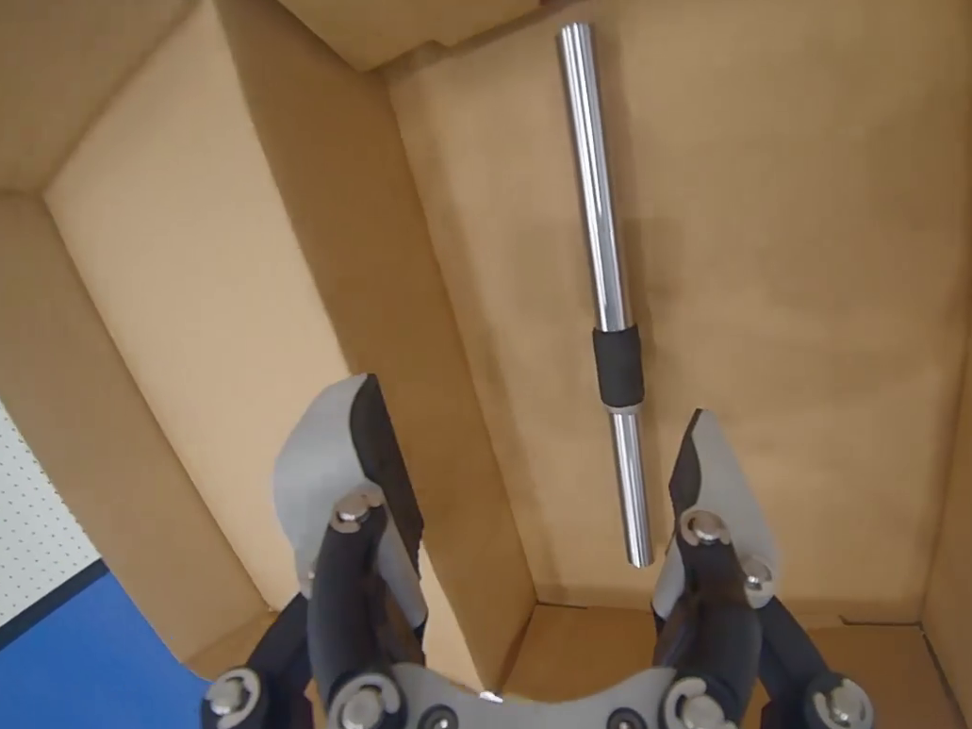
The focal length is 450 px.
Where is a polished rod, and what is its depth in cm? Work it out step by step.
Location: (607, 292)
Endpoints: (579, 23), (643, 567)
Size in pixels = √((643 − 579)² + (567 − 23)²) = 548 px
Real size ≈ 21.7 cm
Depth = focal length × real size ÷ size in pixels = 450 × 21.7 ÷ 548 = 17.8 cm
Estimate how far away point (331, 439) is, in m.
0.107
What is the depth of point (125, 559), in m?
0.271
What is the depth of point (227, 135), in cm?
14.4
